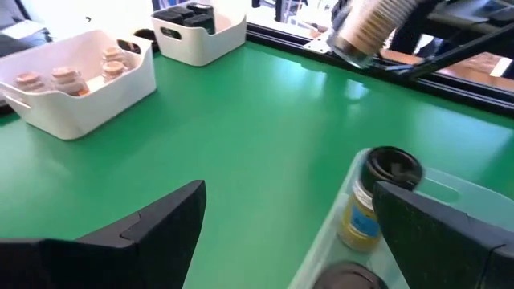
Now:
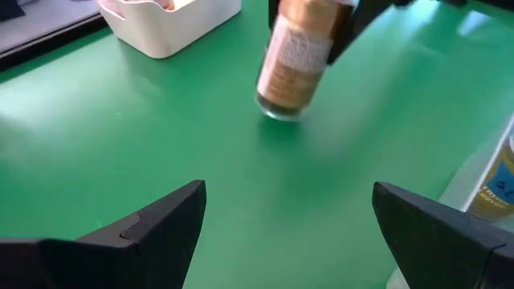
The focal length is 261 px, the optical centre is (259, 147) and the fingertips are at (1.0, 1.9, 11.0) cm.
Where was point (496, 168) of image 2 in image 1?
[351, 209]
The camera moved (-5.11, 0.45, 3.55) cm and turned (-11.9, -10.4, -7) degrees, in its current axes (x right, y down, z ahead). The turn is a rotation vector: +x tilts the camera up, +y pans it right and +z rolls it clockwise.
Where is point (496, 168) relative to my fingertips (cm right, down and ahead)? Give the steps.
In image 1: (351, 209)
Lens distortion: small
Corrected for the turn = (351, 209) rotated by (11.9, 10.4, 7) degrees = (399, 171)
Parallax in x = 399 - 496 = -97 px
Pixels from centre = 399 - 259 = 140 px
Depth = (focal length · move right - pixels from centre · move ahead) / parallax = (261 · (-5.11) - 140 · 3.55) / (-97) = (-1333.71 - 497) / (-97) = -1830.71 / (-97) = 18.9 cm
Right of the camera ≈ 17.4 cm
Down from the camera ≈ 1.6 cm
Offset = (right, down, depth) - fingertips = (17.4, 1.6, 18.9) - (1.0, 1.9, 11.0) = (16.4, -0.3, 7.9) cm
Between the fingers? no
